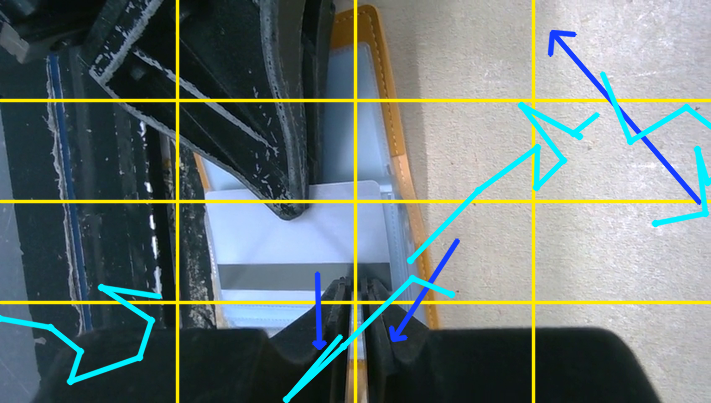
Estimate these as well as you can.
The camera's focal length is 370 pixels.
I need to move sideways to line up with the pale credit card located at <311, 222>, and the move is 0.8 inches left.
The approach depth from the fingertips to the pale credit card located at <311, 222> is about 0.8 inches.
